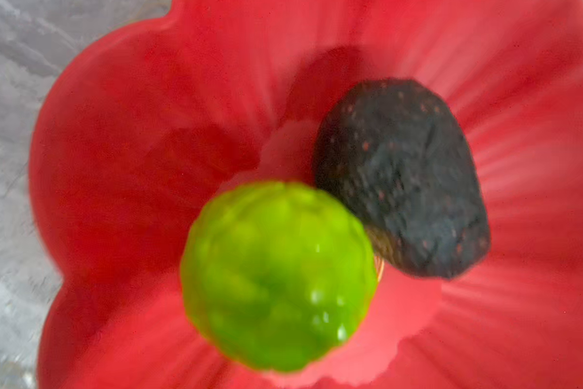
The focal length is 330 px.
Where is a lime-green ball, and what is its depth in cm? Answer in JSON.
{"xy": [278, 278], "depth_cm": 9.6}
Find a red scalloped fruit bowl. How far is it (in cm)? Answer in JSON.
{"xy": [191, 105], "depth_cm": 13.0}
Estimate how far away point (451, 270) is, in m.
0.135
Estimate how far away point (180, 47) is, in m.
0.113
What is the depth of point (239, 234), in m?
0.097
